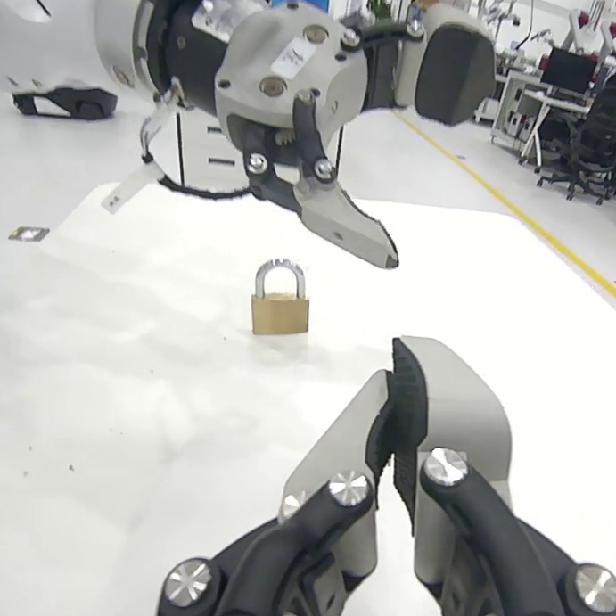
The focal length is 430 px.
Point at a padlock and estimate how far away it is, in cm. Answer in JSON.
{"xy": [277, 314], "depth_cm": 34.3}
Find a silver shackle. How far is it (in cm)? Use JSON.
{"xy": [277, 261], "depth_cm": 34.6}
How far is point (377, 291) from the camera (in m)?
0.440
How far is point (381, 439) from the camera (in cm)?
11.5
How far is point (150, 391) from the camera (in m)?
0.285
